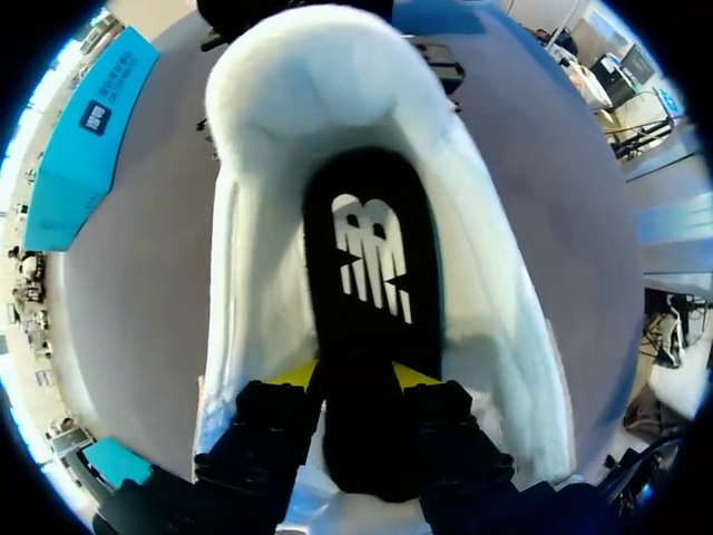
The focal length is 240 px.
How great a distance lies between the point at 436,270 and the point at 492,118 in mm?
149

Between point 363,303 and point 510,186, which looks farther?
point 510,186

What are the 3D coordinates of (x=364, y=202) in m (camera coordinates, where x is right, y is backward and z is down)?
(0.004, -0.100, -0.031)

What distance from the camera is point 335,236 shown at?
0.340 ft

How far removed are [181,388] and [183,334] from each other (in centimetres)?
5.8

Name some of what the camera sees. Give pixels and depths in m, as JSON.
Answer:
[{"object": "insole", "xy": [373, 256], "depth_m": 0.101}]

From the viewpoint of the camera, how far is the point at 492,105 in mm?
134

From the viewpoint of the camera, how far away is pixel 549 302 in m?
0.129

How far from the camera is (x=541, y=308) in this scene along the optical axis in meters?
0.130

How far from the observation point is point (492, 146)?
0.134 meters

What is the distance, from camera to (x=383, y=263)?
100mm

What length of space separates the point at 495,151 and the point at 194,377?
0.983 feet

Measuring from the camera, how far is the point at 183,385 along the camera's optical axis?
0.503 feet

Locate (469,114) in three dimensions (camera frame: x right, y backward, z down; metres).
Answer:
(0.089, -0.136, -0.123)

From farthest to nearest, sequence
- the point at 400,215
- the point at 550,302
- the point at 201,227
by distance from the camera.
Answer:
1. the point at 201,227
2. the point at 550,302
3. the point at 400,215

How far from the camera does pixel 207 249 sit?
0.151 meters

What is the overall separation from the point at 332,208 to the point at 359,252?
0.023m

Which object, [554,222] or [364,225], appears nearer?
[364,225]
